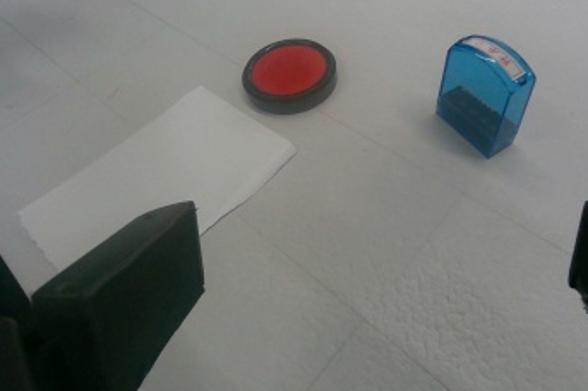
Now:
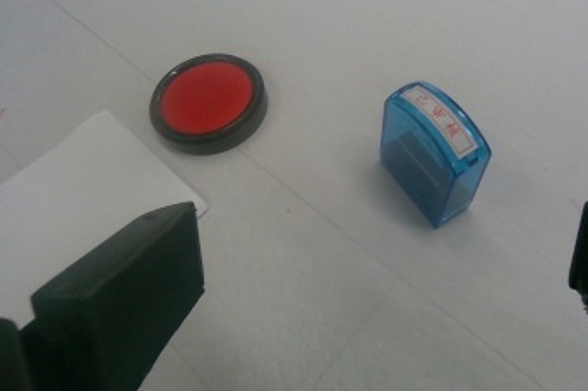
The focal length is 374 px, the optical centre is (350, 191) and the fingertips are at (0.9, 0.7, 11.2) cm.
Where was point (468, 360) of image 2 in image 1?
[527, 249]
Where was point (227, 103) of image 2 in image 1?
[306, 73]
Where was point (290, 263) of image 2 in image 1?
[371, 187]
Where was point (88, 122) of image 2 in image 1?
[187, 96]
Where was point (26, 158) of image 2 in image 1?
[139, 122]
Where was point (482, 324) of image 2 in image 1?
[535, 224]
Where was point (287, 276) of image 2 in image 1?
[369, 197]
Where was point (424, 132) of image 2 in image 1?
[484, 64]
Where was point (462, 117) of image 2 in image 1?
[511, 53]
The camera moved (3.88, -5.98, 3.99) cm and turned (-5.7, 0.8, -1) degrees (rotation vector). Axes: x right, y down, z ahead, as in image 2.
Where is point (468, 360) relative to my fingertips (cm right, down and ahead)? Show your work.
Same point in image 1: (527, 249)
Lens distortion: small
Without the rotation = (527, 249) rotated by (5.7, -0.8, 1) degrees = (518, 214)
Shift in y = 214 - 360 = -146 px
Pixels from centre = 214 - 191 = 23 px
Depth = (focal length · move down - pixels from centre · move ahead) / shift = (374 · (-5.98) - 23 · 3.99) / (-146) = (-2236.52 - 91.77) / (-146) = -2328.29 / (-146) = 15.9 cm
Right of the camera = (x - centre x) · depth / focal length = (468 - 350) · 15.9 / 374 = 5.0 cm
Down from the camera = (y - centre y) · depth / focal length = (360 - 191) · 15.9 / 374 = 7.2 cm
From the fingertips = (right, down, depth) - fingertips = (5.0, 7.2, 15.9) - (0.9, 0.7, 11.2) = (4.1, 6.5, 4.7) cm
Is that point where the fingertips would close? no
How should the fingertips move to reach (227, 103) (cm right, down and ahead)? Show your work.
Same point in image 1: (306, 73)
Lens distortion: small
Without the rotation = (306, 73) rotated by (5.7, -0.8, 1) degrees = (301, 30)
Shift in x = 301 - 227 = 74 px
Pixels from centre = 301 - 350 = -49 px
Depth = (focal length · move right - pixels from centre · move ahead) / shift = (374 · 3.88 - (-49) · 3.99) / 74 = (1451.12 - (-195.51)) / 74 = 1646.63 / 74 = 22.3 cm
Right of the camera = (x - centre x) · depth / focal length = (227 - 350) · 22.3 / 374 = -7.3 cm
Down from the camera = (y - centre y) · depth / focal length = (103 - 191) · 22.3 / 374 = -5.2 cm
From the fingertips = (right, down, depth) - fingertips = (-7.3, -5.2, 22.3) - (0.9, 0.7, 11.2) = (-8.2, -5.9, 11.1) cm
Is that point where the fingertips would close? no
